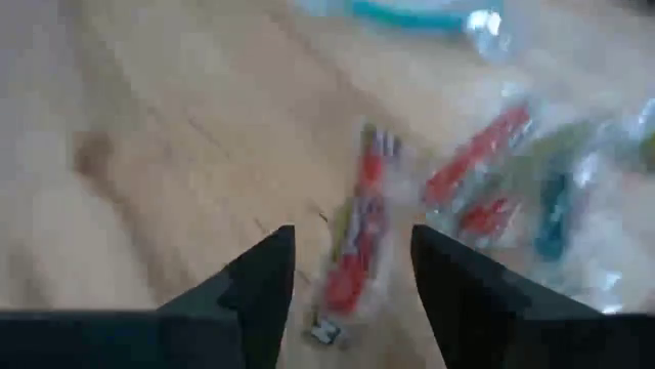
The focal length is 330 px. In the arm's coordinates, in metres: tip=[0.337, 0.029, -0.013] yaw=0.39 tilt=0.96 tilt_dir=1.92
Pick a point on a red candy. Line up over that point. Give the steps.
Red candy: pixel (356, 246)
Spot straight below the gripper: (356, 253)
Gap right in the picture ≈ 0.000 m
Gap up in the picture ≈ 0.003 m
Picture right, in the arm's axes = (cos(yaw), sin(yaw)) = (cos(0.39), sin(0.39)) = (0.925, 0.380)
Picture up, in the arm's axes = (-sin(yaw), cos(yaw)) = (-0.380, 0.925)
Move = gap right * picture right + gap up * picture up = 0.000 * (0.925, 0.380) + 0.003 * (-0.380, 0.925) = (-0.001, 0.003) m
Target = tip + move = (0.337, 0.029) + (-0.001, 0.003) = (0.336, 0.032) m
Length of the move = sqrt((-0.001)^2 + 0.003^2) = 0.003 m
Lined up before moving (within 0.02 m)? 0.003 < 0.02, so yes
